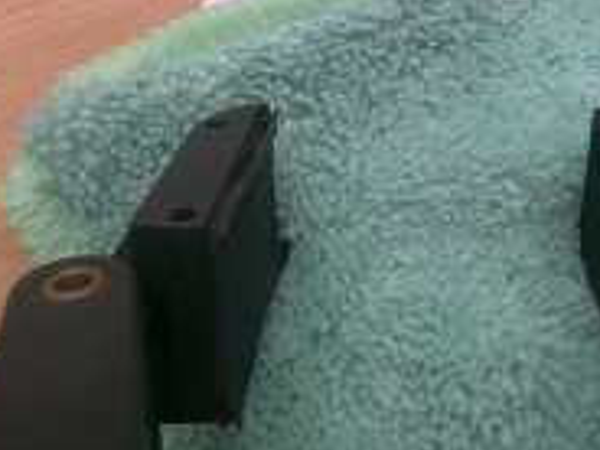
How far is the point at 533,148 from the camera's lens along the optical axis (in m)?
0.10

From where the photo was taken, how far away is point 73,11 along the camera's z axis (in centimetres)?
13.0

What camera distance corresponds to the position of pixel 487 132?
0.10 metres

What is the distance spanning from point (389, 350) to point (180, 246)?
31 millimetres

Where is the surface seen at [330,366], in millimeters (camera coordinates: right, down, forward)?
(4, 18, 90)

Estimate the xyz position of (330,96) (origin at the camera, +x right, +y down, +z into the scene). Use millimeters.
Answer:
(5, -19, 104)

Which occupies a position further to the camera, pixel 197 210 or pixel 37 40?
pixel 37 40

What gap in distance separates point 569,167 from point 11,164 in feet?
0.27

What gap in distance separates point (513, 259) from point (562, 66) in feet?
0.11

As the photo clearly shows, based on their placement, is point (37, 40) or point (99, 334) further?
point (37, 40)

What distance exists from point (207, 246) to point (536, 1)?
73 mm

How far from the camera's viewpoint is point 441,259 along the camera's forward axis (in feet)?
0.31

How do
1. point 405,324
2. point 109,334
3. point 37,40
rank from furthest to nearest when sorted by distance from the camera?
point 37,40 → point 405,324 → point 109,334

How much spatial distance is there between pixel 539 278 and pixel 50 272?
0.195 feet

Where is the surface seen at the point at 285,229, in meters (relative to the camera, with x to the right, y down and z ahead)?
(-0.002, 0.001, 0.097)

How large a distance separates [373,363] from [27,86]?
77 mm

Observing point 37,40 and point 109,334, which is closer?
point 109,334

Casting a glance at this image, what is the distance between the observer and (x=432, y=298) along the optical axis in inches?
3.63

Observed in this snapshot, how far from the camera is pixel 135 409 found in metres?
0.06

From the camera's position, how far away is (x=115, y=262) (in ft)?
0.25

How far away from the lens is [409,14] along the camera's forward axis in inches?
4.31

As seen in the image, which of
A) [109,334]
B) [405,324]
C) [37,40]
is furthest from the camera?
[37,40]

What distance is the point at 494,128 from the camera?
0.330ft
